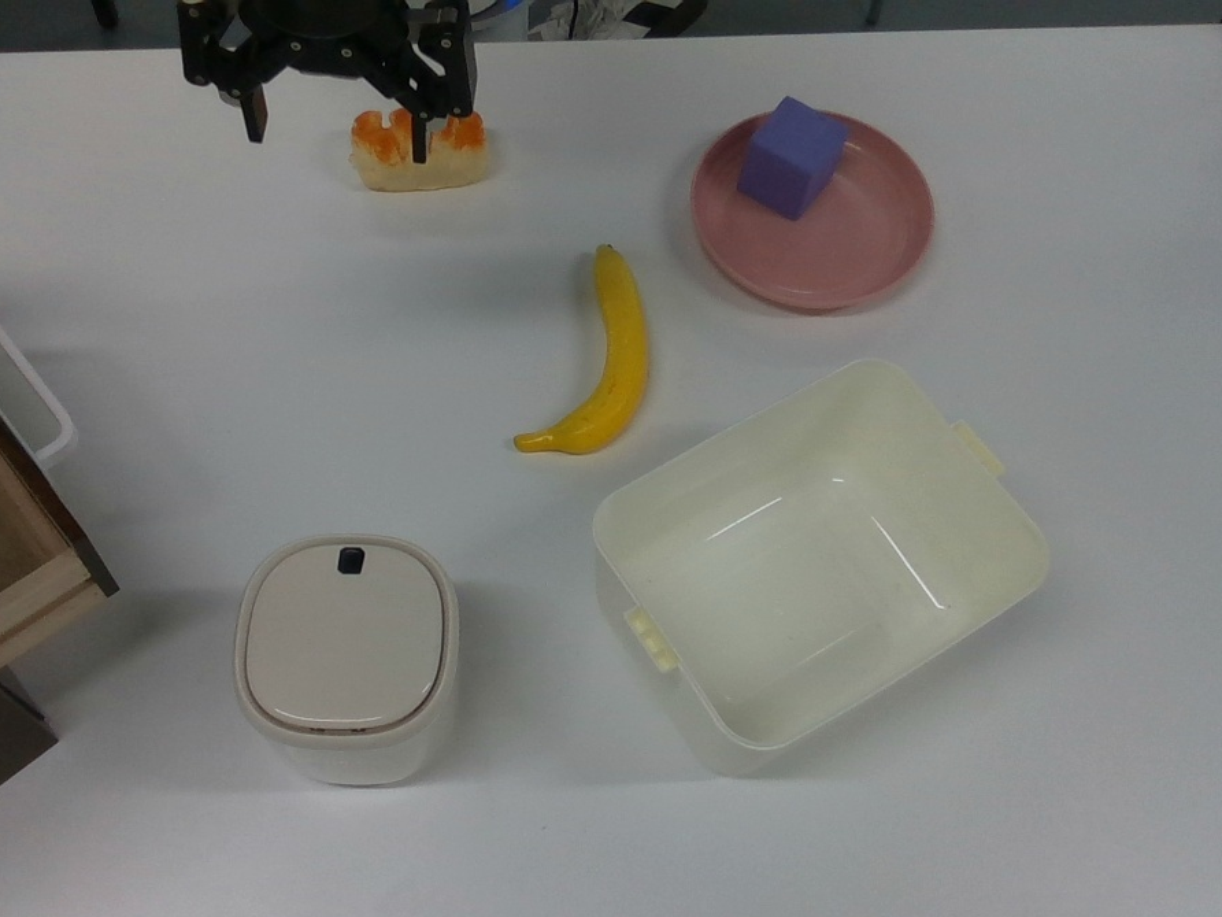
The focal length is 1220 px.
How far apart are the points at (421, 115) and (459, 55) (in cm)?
5.0
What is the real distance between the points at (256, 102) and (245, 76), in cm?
3.1
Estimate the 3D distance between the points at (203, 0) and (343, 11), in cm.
8.6
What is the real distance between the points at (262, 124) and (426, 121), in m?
0.099
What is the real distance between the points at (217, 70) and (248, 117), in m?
0.033
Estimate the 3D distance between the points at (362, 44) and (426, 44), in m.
0.032
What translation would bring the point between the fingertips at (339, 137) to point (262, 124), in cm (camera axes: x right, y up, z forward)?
-4.2, 0.6, -0.5
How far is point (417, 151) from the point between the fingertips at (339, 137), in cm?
4.9
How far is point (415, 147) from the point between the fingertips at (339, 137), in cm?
4.9
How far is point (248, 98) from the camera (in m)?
0.657
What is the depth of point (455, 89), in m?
0.631
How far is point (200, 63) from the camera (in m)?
0.633
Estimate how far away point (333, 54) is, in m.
0.606
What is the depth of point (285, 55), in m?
0.611
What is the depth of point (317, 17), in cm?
56.2
